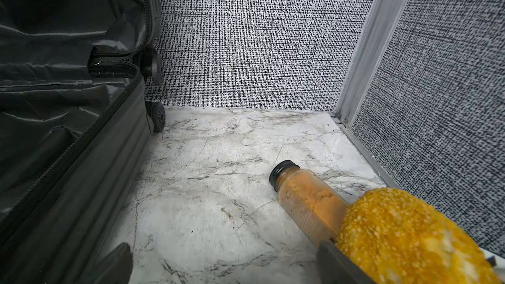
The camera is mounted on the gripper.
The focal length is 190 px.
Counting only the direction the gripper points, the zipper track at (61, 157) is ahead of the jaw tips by 2.1in.
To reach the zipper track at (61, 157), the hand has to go left.
